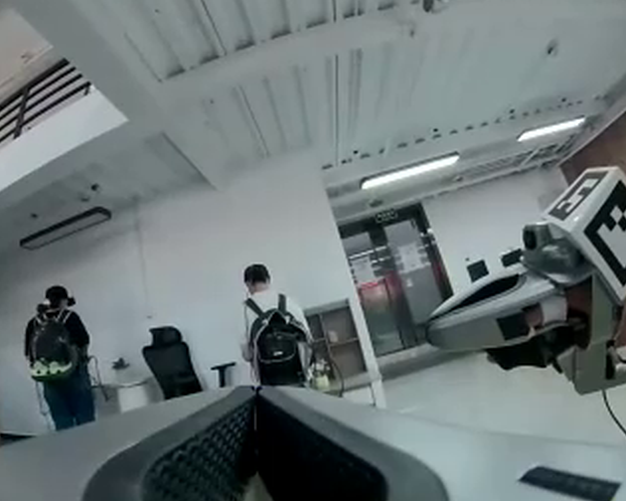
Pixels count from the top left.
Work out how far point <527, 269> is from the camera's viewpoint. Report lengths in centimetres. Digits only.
24
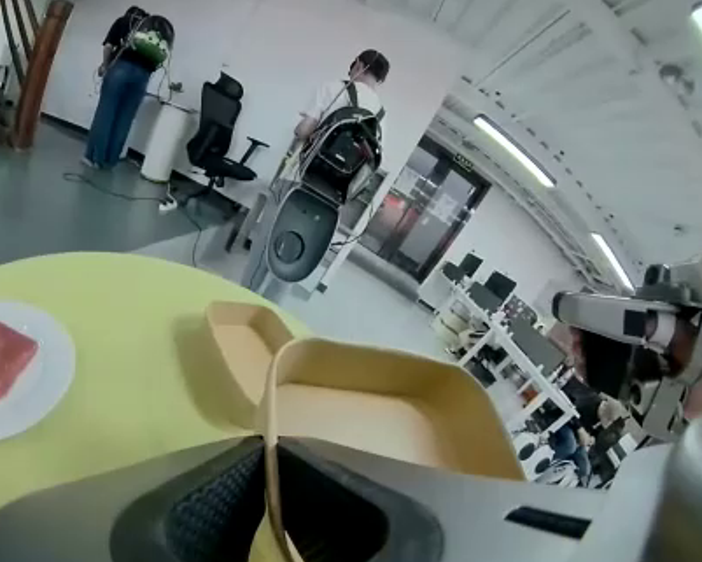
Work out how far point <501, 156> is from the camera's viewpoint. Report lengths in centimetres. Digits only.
403
